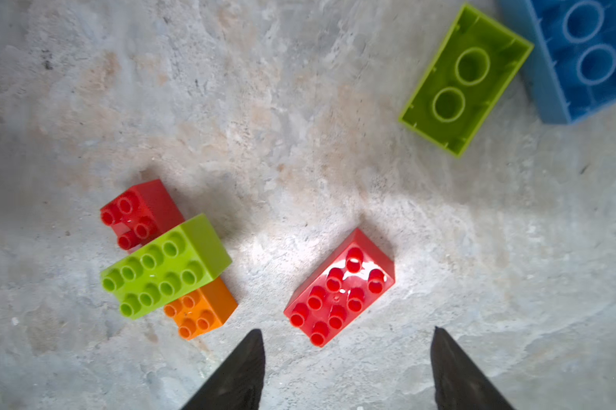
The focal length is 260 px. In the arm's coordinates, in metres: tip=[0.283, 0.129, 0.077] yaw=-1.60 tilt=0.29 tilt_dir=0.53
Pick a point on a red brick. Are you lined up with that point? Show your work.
Red brick: pixel (339, 287)
Going straight down, the gripper lands at: (358, 274)
Offset right in the picture ≈ -0.010 m
Offset up in the picture ≈ -0.007 m
Picture right, in the arm's axes = (cos(yaw), sin(yaw)) = (cos(-1.60), sin(-1.60)) = (-0.029, -1.000)
Picture up, in the arm's axes = (-sin(yaw), cos(yaw)) = (1.000, -0.029)
Move = offset right * picture right + offset up * picture up = -0.010 * (-0.029, -1.000) + (-0.007) * (1.000, -0.029) = (-0.007, 0.010) m
New position = tip + move = (0.283, 0.129) + (-0.007, 0.010) = (0.276, 0.139) m
Length of the move = sqrt((-0.007)^2 + 0.010^2) = 0.012 m
Lined up (within 0.02 m)? 0.012 < 0.02, so yes
